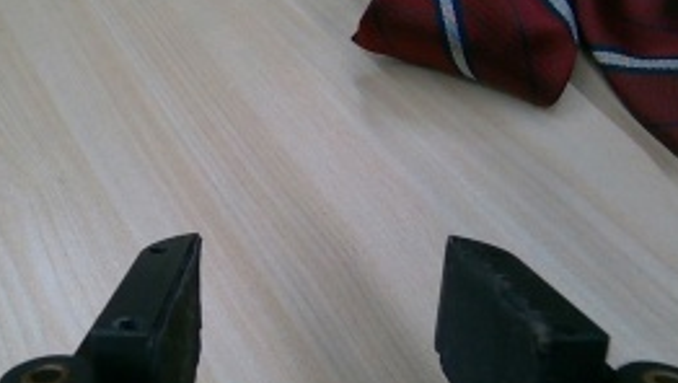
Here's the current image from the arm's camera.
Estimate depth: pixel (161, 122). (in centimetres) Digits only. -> 19.7
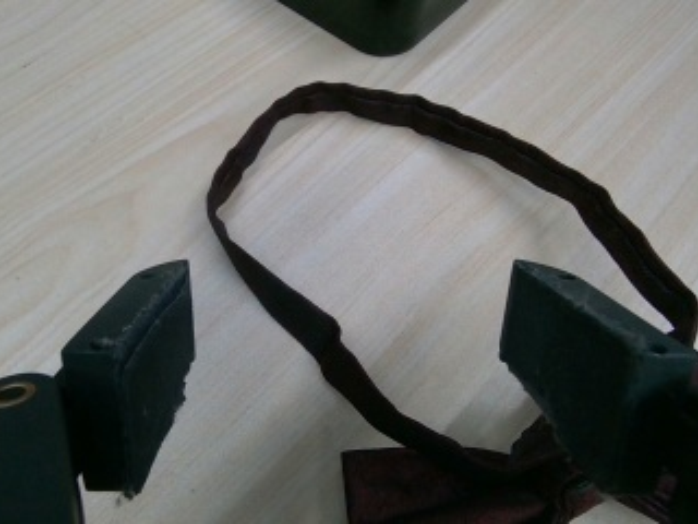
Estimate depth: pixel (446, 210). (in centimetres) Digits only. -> 17.8
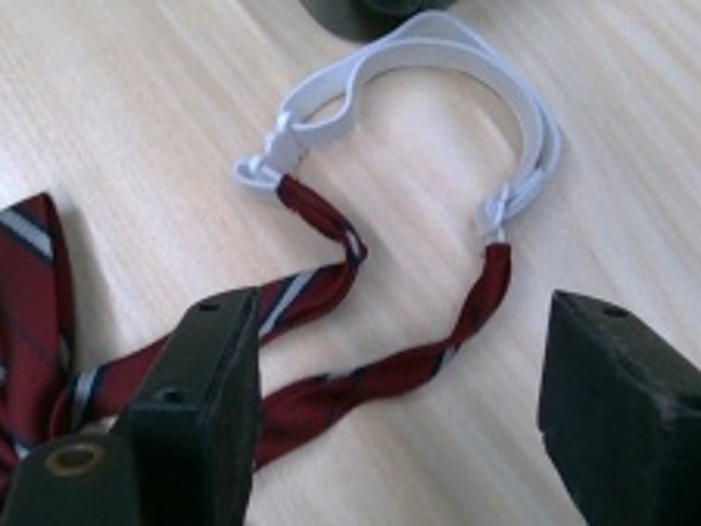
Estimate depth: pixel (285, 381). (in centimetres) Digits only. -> 16.2
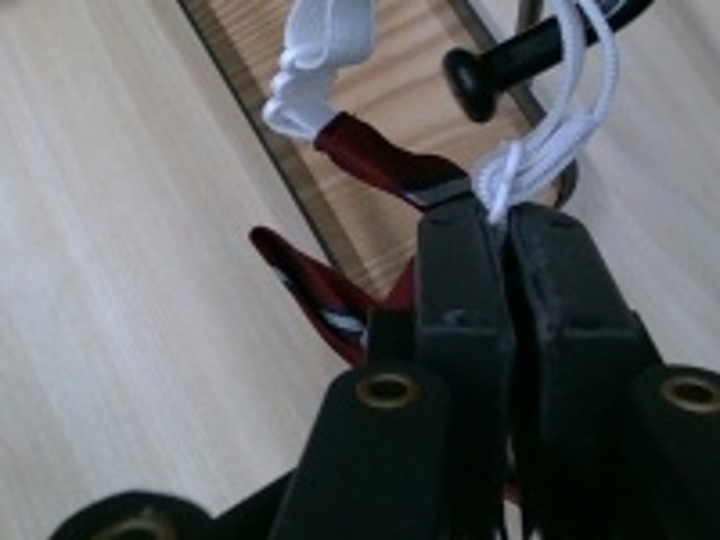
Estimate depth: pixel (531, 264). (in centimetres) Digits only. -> 9.2
